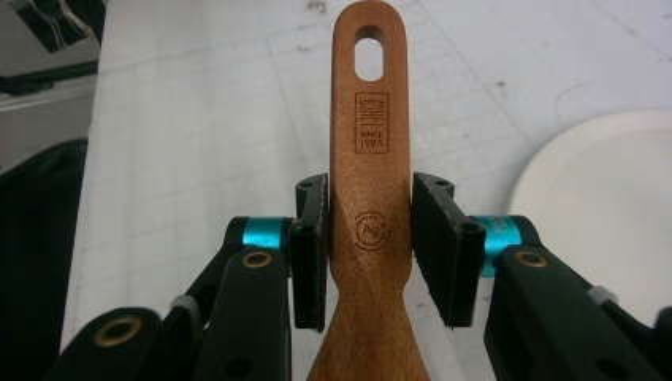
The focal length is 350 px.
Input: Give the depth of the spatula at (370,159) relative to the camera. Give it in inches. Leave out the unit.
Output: 3.6
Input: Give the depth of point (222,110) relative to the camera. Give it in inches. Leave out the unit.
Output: 8.6
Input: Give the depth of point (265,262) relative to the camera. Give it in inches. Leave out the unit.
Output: 2.7
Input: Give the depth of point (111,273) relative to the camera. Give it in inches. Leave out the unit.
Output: 6.3
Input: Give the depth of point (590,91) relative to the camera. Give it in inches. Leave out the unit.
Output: 8.4
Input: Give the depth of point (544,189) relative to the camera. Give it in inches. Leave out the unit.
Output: 6.4
